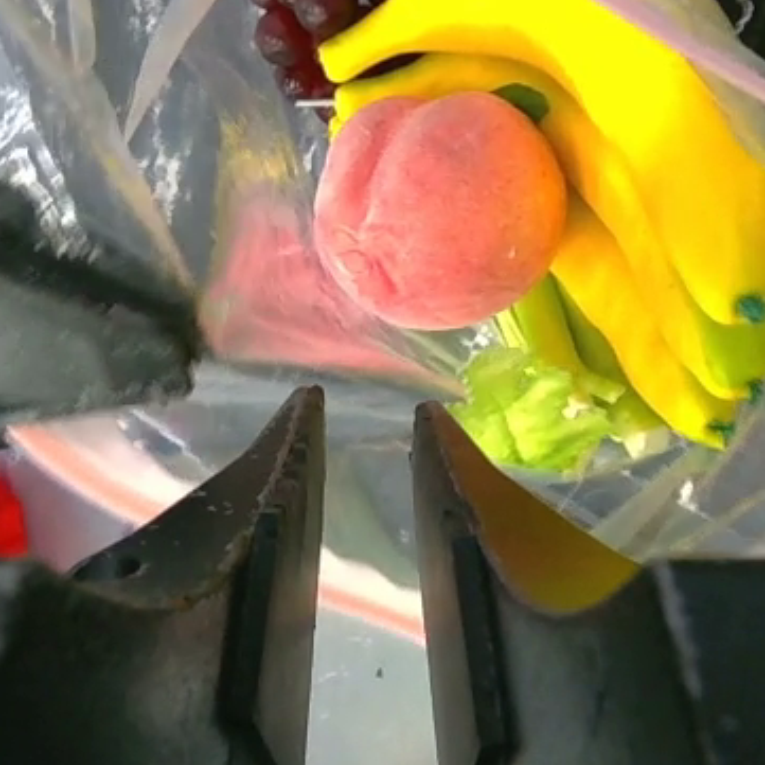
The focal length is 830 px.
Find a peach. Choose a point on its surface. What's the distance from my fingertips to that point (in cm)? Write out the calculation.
Where the fingertips would meet: pixel (360, 411), depth ~ 14.9 cm
Peach: pixel (439, 200), depth ~ 22.2 cm
Ahead = object depth - fingertip depth = 22.2 - 14.9 = 7.3 cm
Right of the fingertips ~ 2.0 cm
Down from the fingertips ~ -4.7 cm
Distance = sqrt(ahead**2 + right**2 + down**2) = sqrt(7.3**2 + 2.0**2 + (-4.7)**2) = 8.9 cm
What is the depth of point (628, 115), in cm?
20.5
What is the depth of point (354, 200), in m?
0.23
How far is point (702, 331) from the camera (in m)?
0.20
